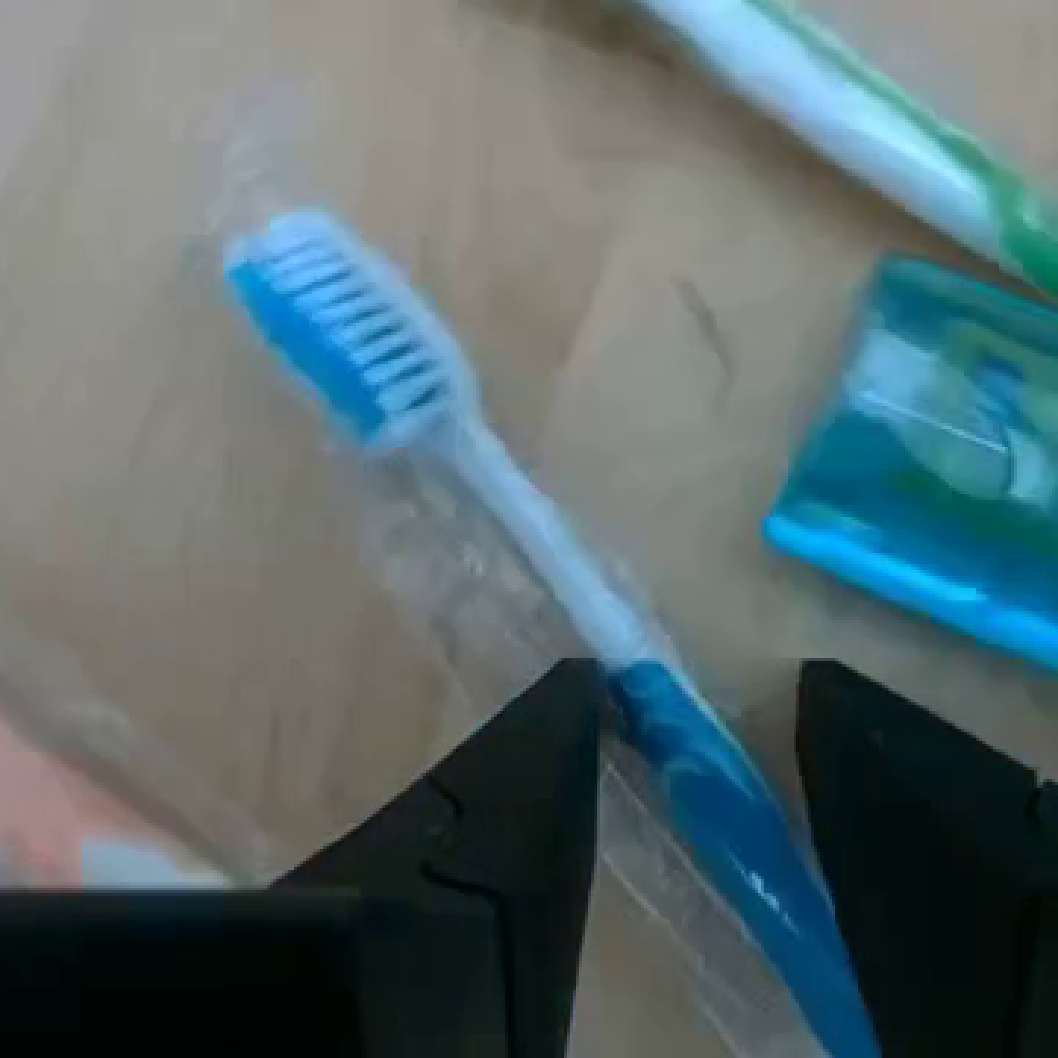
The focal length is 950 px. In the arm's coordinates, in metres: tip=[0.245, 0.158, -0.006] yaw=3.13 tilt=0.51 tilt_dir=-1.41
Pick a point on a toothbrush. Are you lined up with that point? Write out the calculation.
Toothbrush: at (792, 69)
Going straight down, the gripper lands at: (696, 693)
Gap right in the picture ~ 0.010 m
Gap up in the picture ~ 0.066 m
Picture right, in the arm's axes = (cos(yaw), sin(yaw)) = (cos(3.13), sin(3.13)) = (-1.000, 0.012)
Picture up, in the arm's axes = (-sin(yaw), cos(yaw)) = (-0.012, -1.000)
Move = gap right * picture right + gap up * picture up = 0.010 * (-1.000, 0.012) + 0.066 * (-0.012, -1.000) = (-0.011, -0.066) m
New position = tip + move = (0.245, 0.158) + (-0.011, -0.066) = (0.234, 0.092) m
Length of the move = sqrt((-0.011)**2 + (-0.066)**2) = 0.067 m
Lined up (within 0.02 m)? 0.067 >= 0.02, so no
